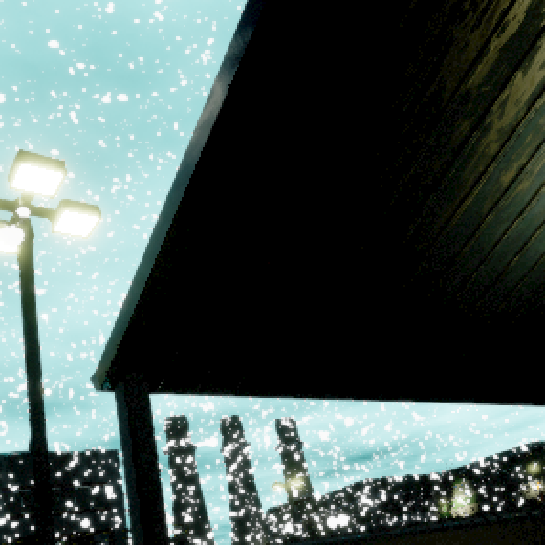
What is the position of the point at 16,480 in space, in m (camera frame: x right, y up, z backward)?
(-16.70, -13.64, -38.22)

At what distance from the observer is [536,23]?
5491 mm

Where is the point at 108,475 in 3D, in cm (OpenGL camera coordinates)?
(-1170, -1446, -4164)

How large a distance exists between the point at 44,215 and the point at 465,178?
7223 mm

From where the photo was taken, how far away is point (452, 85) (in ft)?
18.1

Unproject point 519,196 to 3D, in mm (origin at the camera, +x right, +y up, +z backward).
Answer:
(2650, 764, -6793)

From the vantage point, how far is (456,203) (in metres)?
6.46

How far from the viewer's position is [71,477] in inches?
1587

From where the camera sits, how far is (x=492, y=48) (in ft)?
17.9

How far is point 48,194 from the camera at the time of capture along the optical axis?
402 inches

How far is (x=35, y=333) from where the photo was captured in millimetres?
9362

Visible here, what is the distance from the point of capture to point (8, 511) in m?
37.1

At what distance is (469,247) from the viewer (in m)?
7.00
